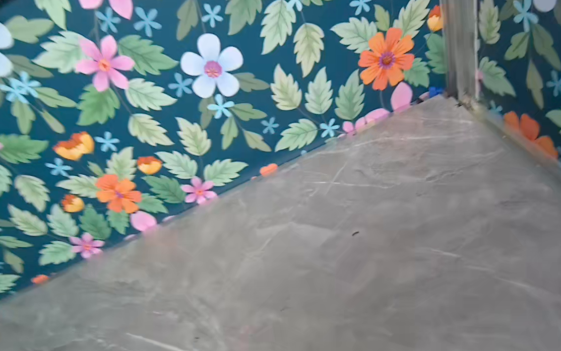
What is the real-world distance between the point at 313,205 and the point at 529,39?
1.047 feet

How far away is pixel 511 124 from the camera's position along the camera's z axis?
0.493 metres

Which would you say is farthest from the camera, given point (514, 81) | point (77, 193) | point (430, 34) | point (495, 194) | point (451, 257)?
point (77, 193)

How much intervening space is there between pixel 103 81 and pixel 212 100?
157 millimetres

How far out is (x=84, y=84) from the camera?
0.481 metres

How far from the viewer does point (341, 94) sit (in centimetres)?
54.5

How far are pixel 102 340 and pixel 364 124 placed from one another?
513mm

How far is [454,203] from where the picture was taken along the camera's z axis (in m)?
0.389

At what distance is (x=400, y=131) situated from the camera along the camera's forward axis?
508mm

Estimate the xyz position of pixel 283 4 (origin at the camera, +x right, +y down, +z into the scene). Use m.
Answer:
(0.005, -0.219, 0.463)

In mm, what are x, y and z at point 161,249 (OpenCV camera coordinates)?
(-196, 116, 549)

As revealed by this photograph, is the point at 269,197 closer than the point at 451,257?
No

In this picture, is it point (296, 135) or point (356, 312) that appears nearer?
point (356, 312)

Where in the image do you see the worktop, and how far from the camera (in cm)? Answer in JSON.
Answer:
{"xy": [347, 232], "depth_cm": 42.2}

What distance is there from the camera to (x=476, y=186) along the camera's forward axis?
0.392 m

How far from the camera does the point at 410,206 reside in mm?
411

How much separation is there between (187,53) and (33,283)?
1.810ft

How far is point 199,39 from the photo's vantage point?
472 mm
